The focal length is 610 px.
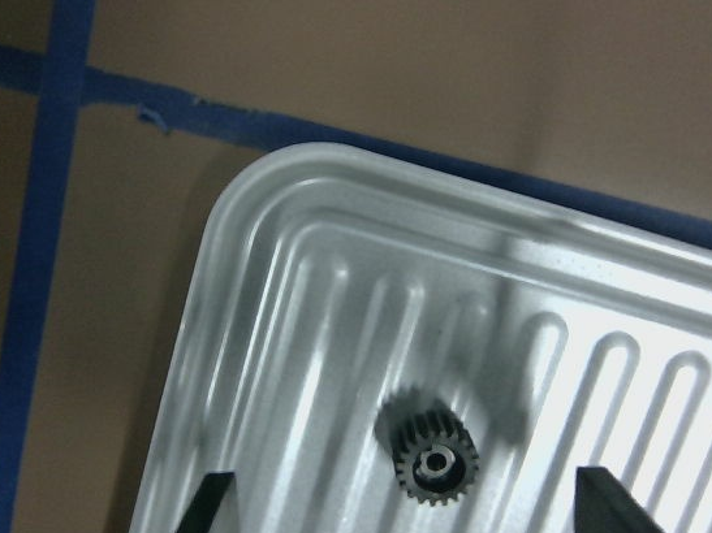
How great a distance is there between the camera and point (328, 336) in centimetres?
15.5

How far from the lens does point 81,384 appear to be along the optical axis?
0.523 feet

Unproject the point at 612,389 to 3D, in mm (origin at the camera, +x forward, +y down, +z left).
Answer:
(158, 32, -67)

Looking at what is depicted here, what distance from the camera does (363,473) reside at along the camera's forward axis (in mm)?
161

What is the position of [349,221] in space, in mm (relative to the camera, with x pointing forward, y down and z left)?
(150, -11, 2)

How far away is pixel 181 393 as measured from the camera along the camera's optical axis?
0.158 meters

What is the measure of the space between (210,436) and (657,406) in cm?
11.8

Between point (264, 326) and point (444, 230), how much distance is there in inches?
2.03

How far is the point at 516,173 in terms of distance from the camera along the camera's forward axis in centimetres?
15.2

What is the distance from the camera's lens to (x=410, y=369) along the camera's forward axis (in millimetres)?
157

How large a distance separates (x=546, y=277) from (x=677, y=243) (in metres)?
0.033

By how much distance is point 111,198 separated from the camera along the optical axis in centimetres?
15.2

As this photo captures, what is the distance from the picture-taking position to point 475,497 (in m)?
0.163

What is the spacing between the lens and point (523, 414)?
0.159 meters

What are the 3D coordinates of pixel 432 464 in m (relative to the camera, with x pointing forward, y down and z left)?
(0.153, 0.050, -0.019)

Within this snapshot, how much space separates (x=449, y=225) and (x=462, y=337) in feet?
0.096

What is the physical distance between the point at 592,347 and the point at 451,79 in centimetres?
7.7

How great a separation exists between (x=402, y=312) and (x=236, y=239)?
4.6cm
